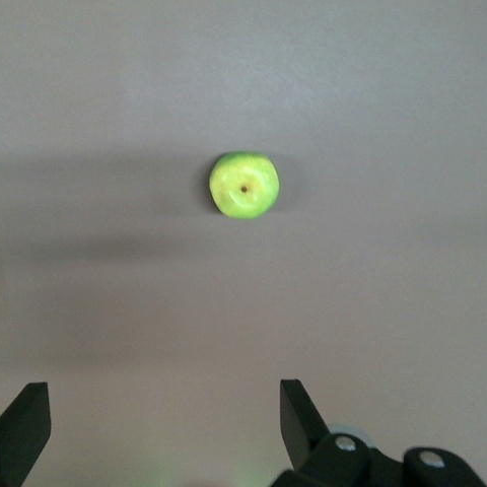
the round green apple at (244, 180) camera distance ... 433 mm
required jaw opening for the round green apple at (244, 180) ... 78 mm
